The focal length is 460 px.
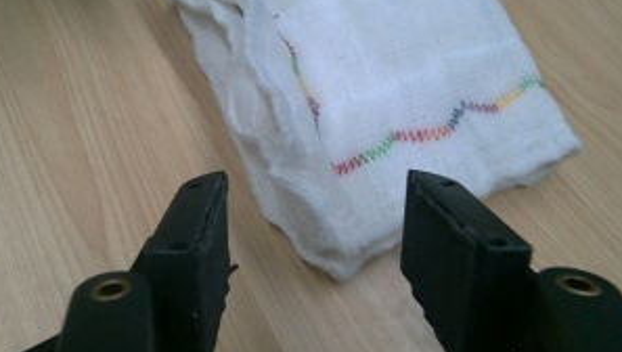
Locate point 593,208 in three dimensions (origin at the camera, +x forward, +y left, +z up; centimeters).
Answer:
(19.9, -11.9, -1.4)

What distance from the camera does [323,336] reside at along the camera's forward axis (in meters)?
0.15

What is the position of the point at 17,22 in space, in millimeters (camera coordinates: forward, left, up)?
(183, 124, 65)

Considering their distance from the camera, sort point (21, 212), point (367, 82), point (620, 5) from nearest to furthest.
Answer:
point (21, 212), point (367, 82), point (620, 5)

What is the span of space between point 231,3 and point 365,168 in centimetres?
8.5

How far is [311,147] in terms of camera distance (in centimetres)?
16.0

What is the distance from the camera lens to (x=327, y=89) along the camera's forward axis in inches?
7.16

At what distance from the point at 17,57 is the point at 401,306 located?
0.18 meters

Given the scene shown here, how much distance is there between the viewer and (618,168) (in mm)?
213

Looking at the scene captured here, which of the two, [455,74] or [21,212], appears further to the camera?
[455,74]

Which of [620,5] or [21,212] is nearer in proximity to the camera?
[21,212]

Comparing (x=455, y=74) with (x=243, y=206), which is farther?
(x=455, y=74)

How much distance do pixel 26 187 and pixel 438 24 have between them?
174 millimetres

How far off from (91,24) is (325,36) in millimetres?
102

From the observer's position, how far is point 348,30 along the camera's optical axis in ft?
0.62

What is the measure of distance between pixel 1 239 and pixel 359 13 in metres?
0.16

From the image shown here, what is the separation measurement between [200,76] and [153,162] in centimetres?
4.5

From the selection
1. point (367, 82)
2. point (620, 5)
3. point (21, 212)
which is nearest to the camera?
point (21, 212)

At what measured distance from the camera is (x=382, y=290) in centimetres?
16.3

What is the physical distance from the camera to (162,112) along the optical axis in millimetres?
178

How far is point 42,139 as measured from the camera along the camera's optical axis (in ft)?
0.53

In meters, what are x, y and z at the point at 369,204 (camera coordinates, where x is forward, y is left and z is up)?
(0.166, -0.021, -0.010)

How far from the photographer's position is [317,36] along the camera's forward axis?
0.621 ft
